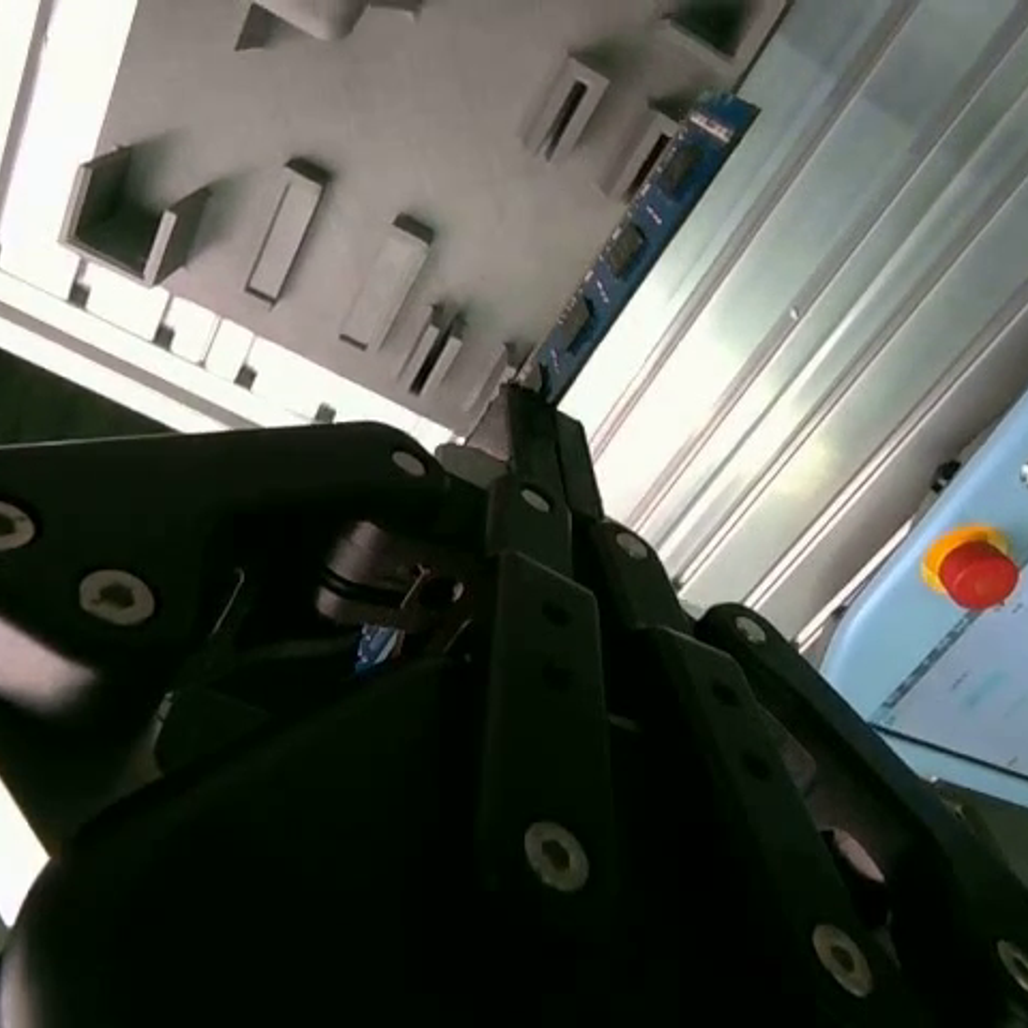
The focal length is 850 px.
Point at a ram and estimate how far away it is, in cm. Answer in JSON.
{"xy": [645, 225], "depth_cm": 16.4}
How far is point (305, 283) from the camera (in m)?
0.358
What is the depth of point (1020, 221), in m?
0.340
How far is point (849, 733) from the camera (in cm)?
11.1
